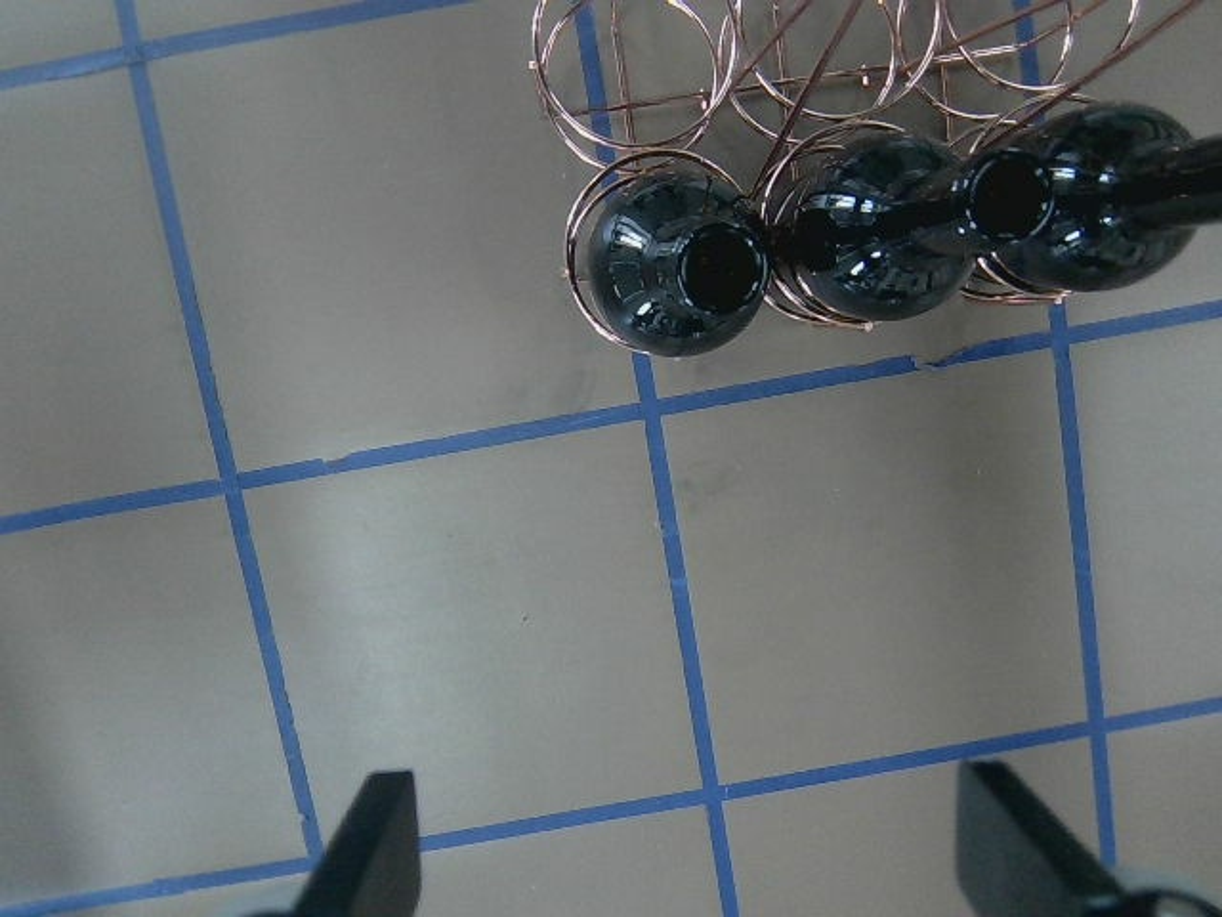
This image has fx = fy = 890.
Input: gripper aperture needed for the bottle mouths at (695, 266)?
Output: ~2.3 centimetres.
Input: what is distance of the bottle mouths at (695, 266) to the camera
Output: ~24.8 centimetres.
